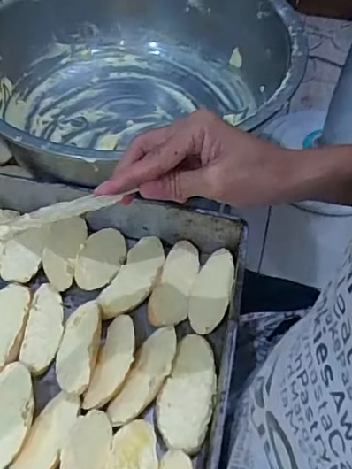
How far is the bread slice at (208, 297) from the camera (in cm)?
48.5
